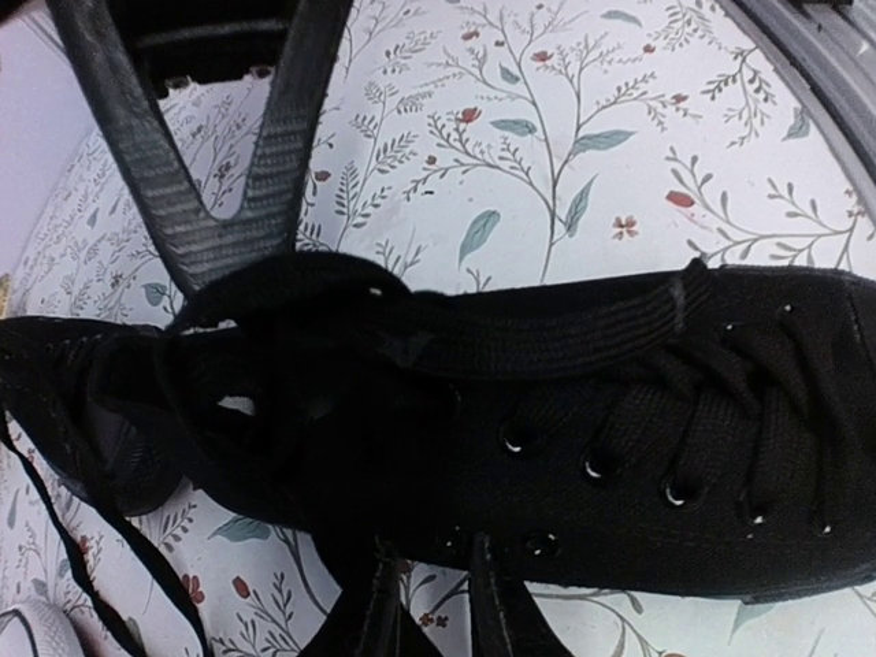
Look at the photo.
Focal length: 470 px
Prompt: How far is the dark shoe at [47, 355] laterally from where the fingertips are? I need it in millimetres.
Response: Left 193 mm

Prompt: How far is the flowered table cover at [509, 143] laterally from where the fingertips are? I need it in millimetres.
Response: Right 32 mm

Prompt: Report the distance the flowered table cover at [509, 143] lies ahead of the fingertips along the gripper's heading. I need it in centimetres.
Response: 14.5 cm

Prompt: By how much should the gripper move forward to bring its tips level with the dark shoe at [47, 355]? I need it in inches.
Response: 3.5 in

